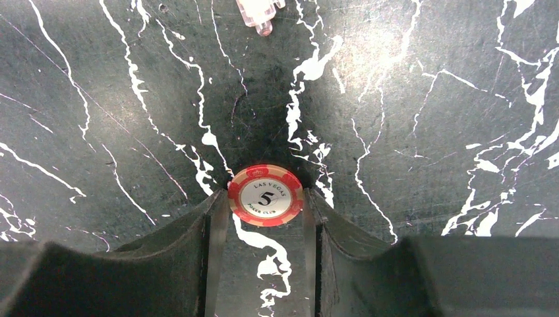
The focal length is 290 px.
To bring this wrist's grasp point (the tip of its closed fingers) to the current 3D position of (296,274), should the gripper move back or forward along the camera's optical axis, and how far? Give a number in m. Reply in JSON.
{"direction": "forward", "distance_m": 0.039}

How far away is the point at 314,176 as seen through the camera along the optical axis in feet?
0.48

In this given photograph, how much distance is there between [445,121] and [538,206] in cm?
8.5

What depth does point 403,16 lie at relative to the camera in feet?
0.35

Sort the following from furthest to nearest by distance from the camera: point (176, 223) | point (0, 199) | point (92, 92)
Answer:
point (0, 199), point (92, 92), point (176, 223)

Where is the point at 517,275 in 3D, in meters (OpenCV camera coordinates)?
(0.026, 0.013, 0.031)

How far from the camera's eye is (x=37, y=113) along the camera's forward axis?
127 mm

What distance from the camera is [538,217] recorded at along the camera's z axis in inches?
6.34

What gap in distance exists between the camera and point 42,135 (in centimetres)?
13.3

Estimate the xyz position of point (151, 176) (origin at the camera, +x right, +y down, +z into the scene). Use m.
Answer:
(-0.066, 0.008, 0.146)

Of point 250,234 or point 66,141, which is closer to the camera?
point 66,141

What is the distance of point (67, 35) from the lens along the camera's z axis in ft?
0.36

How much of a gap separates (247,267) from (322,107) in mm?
117

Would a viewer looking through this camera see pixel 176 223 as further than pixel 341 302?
Yes

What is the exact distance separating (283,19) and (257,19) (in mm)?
12

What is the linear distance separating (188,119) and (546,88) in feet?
0.51

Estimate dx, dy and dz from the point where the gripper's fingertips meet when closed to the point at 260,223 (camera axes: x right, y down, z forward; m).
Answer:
(-0.003, 0.016, 0.006)

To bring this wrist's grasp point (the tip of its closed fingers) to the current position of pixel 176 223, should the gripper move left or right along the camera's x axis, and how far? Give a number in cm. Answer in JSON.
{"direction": "left", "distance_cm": 2.7}

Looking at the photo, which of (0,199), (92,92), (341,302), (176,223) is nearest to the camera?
(341,302)

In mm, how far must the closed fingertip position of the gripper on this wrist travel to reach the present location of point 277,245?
41

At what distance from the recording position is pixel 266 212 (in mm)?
151

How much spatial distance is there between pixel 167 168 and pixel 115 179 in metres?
0.03

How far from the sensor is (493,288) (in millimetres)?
30

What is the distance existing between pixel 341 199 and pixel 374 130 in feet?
0.14

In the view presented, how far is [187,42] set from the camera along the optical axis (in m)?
0.11

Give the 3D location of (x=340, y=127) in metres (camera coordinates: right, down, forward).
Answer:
(0.028, -0.015, 0.130)

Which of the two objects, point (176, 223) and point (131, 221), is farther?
point (131, 221)
